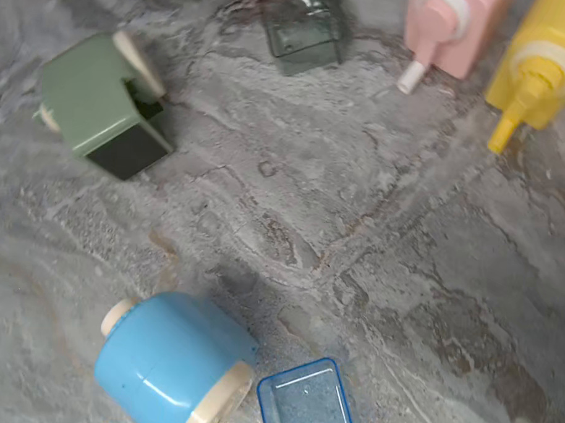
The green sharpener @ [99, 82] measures 2.9 in across.
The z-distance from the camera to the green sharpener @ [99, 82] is 10.9 in.
